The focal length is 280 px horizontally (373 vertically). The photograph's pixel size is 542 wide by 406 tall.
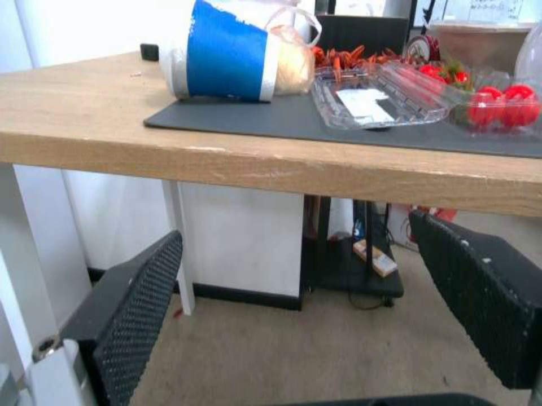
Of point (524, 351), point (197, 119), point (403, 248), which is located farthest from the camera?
point (403, 248)

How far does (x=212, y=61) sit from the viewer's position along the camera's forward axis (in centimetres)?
28.3

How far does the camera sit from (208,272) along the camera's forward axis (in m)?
1.096

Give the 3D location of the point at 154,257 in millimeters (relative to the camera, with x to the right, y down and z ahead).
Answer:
(-42, 14, 99)

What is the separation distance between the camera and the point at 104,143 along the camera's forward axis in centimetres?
22.2

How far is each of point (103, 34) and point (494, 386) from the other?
1.488 metres

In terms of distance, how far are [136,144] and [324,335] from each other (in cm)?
93.6

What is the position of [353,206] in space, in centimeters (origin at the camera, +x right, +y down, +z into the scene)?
(35.3, -0.6, 118.1)

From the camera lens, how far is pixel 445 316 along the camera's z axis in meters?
1.096

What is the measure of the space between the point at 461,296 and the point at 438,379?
1.030m

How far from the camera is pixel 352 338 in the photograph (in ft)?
3.317

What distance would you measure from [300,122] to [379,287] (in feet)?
3.192

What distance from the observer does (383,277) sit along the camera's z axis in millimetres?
1133

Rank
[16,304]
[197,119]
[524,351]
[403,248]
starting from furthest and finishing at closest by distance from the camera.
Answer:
[403,248]
[16,304]
[197,119]
[524,351]

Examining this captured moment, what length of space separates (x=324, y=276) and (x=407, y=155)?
959 millimetres

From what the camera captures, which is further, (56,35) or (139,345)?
(56,35)

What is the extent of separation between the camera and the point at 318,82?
37.4cm

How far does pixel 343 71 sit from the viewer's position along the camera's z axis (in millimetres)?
391

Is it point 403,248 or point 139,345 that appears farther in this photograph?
point 403,248

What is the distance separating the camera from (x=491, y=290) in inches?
3.08

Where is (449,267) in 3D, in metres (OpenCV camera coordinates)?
(0.063, 0.016, 0.096)

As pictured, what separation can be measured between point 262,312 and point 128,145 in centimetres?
93.5

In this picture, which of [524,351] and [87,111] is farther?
[87,111]
